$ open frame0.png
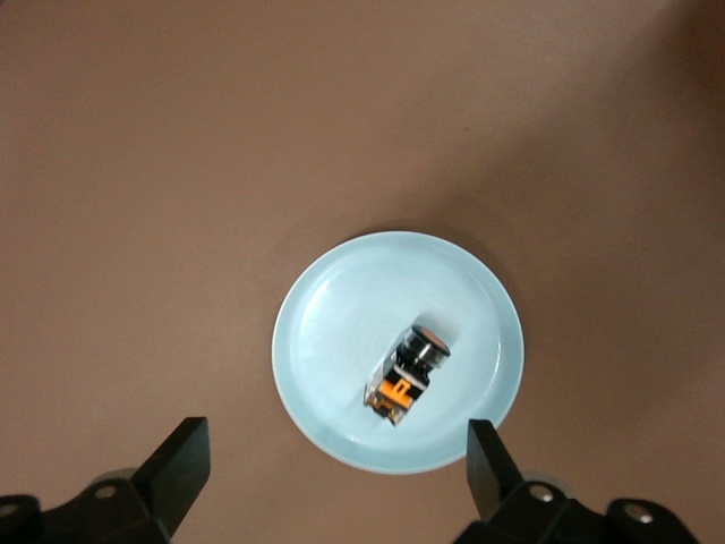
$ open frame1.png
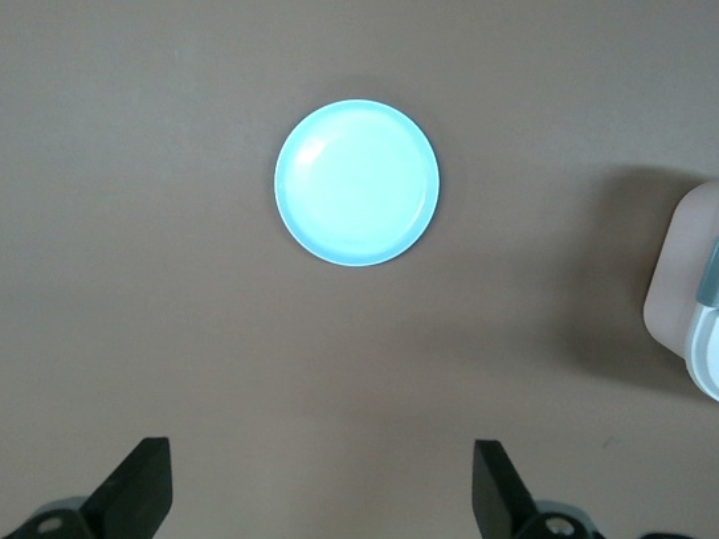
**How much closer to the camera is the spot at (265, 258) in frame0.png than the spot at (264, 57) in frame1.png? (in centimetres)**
24.2

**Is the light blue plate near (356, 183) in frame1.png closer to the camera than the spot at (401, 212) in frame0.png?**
No

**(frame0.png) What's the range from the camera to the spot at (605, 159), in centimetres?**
31.3

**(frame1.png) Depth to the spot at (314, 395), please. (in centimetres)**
63.8

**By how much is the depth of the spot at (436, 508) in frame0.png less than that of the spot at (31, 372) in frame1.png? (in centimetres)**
28.2

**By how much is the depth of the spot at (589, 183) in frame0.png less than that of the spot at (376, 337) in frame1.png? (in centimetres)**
30.9

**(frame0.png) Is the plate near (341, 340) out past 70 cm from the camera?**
No

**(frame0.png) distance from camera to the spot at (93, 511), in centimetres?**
9.7

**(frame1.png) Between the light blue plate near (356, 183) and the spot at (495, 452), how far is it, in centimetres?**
47.4

